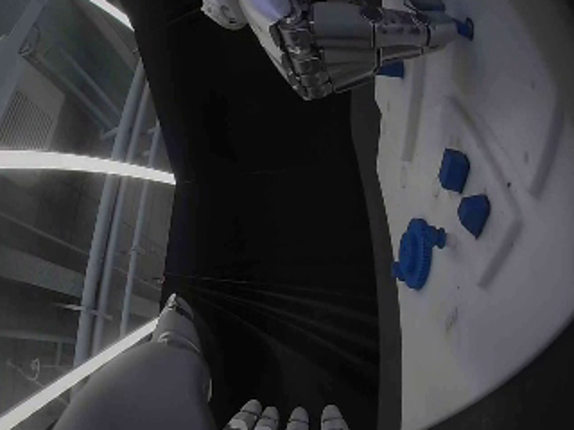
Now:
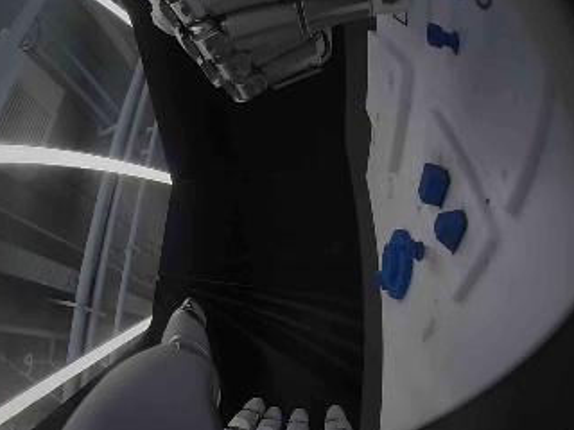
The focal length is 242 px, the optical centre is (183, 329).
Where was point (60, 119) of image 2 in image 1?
[61, 123]
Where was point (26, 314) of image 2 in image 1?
[32, 319]
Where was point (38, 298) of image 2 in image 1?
[44, 303]
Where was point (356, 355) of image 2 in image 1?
[365, 350]
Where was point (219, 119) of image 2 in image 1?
[222, 117]
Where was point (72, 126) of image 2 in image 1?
[73, 130]
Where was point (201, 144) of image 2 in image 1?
[204, 142]
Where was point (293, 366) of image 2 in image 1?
[302, 363]
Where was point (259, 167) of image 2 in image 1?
[263, 164]
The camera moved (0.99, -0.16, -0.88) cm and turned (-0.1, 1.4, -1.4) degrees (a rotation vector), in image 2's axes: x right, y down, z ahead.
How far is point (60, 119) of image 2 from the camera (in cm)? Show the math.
In image 1: (61, 123)
Lens distortion: too large to triangulate
Estimated depth ≈ 196.1 cm
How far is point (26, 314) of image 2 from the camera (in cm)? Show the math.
In image 1: (32, 319)
Lens distortion: too large to triangulate
Estimated depth ≈ 204.5 cm
